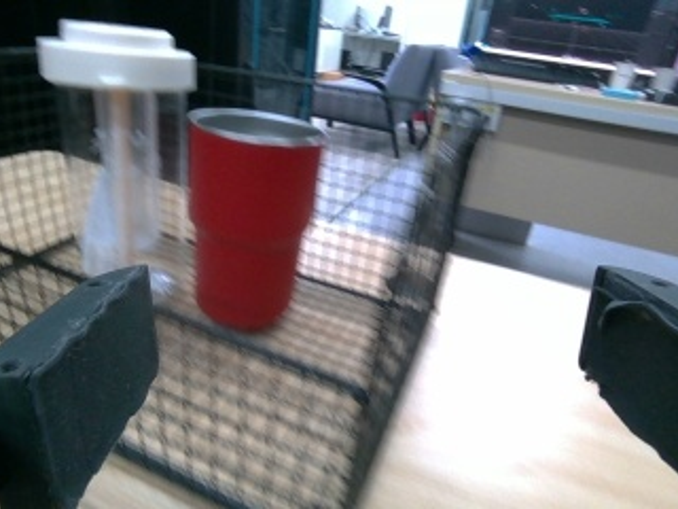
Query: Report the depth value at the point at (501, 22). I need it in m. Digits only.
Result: 1.722
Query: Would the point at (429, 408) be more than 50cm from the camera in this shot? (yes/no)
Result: no
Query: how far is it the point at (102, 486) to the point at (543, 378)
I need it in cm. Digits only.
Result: 27.9
